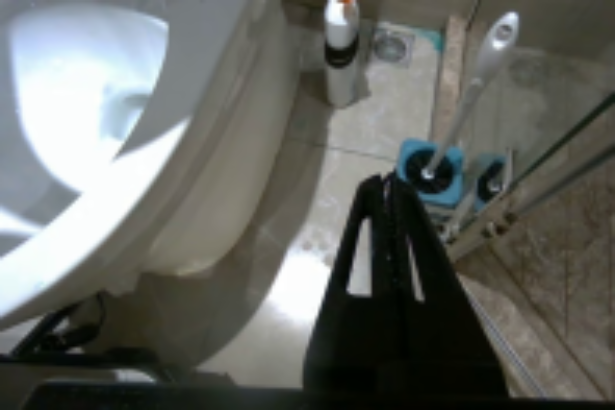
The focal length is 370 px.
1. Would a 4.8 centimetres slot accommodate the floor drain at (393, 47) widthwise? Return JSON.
{"answer": false}
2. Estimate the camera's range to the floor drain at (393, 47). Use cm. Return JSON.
{"answer_cm": 86.2}
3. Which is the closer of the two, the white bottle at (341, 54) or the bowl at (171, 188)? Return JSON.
{"answer": "bowl"}
